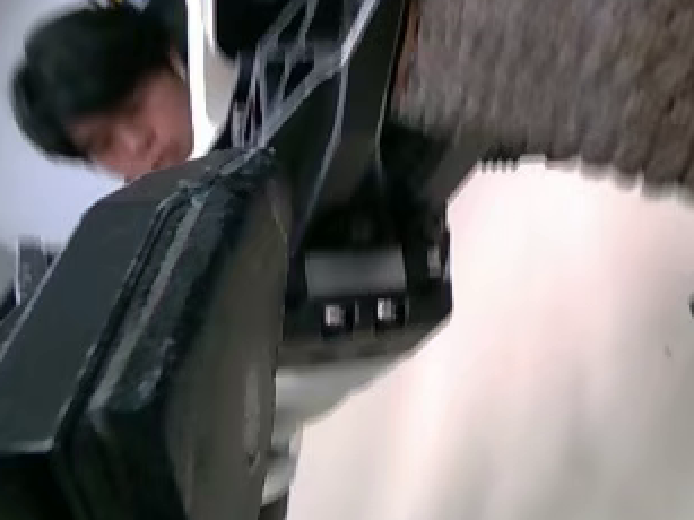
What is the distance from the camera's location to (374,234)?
0.168m

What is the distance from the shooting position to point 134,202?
75 millimetres

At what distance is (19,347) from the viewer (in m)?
0.065

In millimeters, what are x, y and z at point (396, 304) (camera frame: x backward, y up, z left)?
(-170, -8, -10)

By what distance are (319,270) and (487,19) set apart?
0.288 ft

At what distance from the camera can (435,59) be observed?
9.4 centimetres

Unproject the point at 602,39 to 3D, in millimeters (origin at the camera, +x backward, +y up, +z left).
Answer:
(-65, 17, -20)

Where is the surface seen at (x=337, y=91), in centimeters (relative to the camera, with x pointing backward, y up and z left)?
(-11.6, 2.2, 0.1)

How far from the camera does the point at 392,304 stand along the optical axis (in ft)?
0.558

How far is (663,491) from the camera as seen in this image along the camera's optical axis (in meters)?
0.308

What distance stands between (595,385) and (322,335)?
24.6cm

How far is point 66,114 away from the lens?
978 millimetres

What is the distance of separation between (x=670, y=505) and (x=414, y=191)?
0.194 m

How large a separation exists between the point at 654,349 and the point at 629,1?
318 mm

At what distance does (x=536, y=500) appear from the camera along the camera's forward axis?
0.383m

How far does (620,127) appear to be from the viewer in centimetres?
6.5

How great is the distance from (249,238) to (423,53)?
0.034 m
